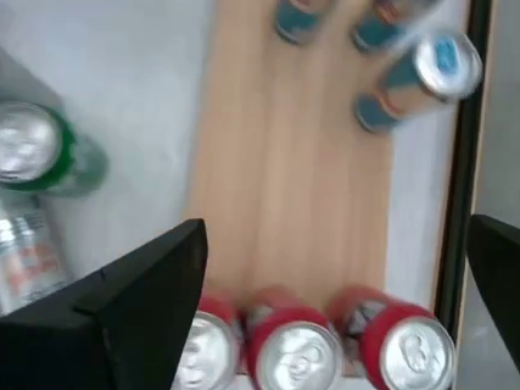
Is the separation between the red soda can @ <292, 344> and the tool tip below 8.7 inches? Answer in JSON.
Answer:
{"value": true}
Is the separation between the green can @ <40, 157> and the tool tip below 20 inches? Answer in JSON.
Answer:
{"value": true}
